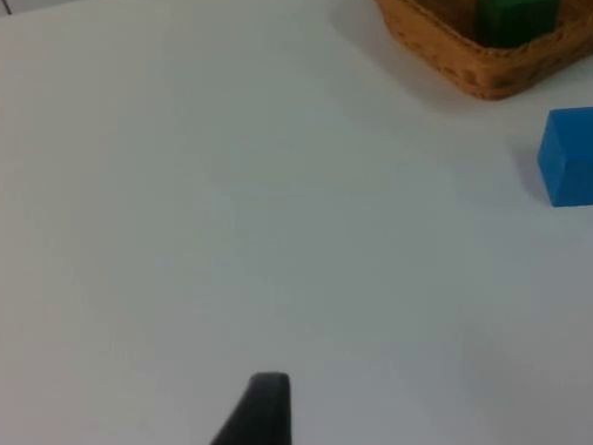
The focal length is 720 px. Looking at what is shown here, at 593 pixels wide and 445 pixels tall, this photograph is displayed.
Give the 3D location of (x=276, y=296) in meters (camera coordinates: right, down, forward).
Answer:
(-0.013, 0.049, 0.480)

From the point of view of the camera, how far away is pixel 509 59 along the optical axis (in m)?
0.520

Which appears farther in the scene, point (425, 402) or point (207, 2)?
point (207, 2)

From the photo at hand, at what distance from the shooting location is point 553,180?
19.80 inches

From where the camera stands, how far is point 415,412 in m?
0.419

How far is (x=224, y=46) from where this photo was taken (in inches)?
26.07

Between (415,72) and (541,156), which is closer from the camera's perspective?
(541,156)

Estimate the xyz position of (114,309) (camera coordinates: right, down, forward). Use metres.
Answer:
(-0.121, 0.058, 0.483)

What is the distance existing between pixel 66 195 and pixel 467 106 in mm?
325

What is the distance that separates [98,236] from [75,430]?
149 mm

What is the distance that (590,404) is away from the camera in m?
0.415

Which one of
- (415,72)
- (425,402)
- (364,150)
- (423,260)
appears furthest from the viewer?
(415,72)

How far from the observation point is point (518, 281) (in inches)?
18.64

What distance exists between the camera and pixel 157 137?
23.18 inches

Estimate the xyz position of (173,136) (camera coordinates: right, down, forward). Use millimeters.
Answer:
(-100, -70, 589)

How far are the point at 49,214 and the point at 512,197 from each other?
1.117 ft

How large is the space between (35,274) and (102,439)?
14.1 cm

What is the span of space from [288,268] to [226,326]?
0.060m

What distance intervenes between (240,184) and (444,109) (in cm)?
17.9

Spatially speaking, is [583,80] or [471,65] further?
[583,80]

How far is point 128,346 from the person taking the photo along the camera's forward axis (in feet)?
1.519

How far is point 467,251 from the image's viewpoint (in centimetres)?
49.1

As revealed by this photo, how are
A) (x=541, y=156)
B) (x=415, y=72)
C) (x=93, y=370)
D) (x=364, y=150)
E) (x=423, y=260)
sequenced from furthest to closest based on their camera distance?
(x=415, y=72), (x=364, y=150), (x=541, y=156), (x=423, y=260), (x=93, y=370)
